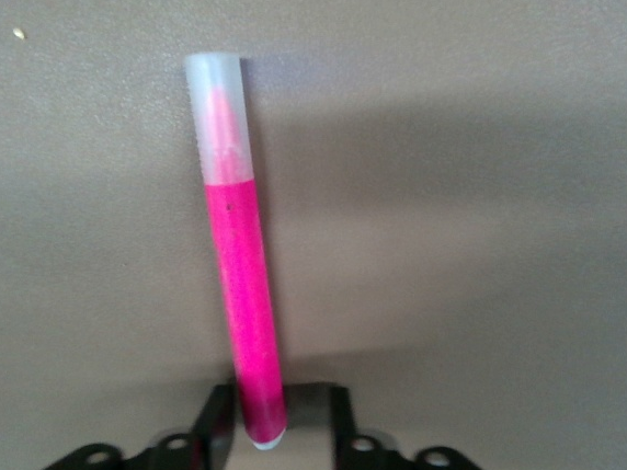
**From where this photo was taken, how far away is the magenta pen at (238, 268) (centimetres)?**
around 12.7 centimetres

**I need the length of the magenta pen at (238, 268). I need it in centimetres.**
around 12.8 centimetres

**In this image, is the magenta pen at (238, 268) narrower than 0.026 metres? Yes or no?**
yes

